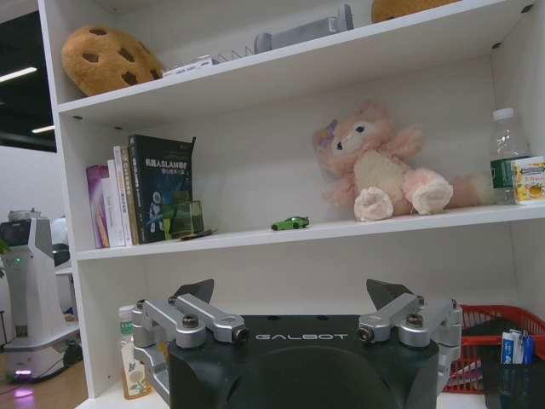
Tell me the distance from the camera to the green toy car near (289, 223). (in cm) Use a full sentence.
In camera coordinates, the green toy car near (289, 223) has a depth of 68.0cm.
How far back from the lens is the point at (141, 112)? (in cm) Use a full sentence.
The range from the camera to the point at (141, 112) is 84.1cm.
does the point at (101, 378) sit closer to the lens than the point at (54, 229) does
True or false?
true
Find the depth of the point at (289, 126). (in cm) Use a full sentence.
From the lens, the point at (289, 126) is about 86.5cm away.
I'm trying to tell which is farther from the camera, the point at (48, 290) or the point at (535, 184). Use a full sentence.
Of the pair the point at (48, 290) and the point at (535, 184), the one farther out is the point at (48, 290).
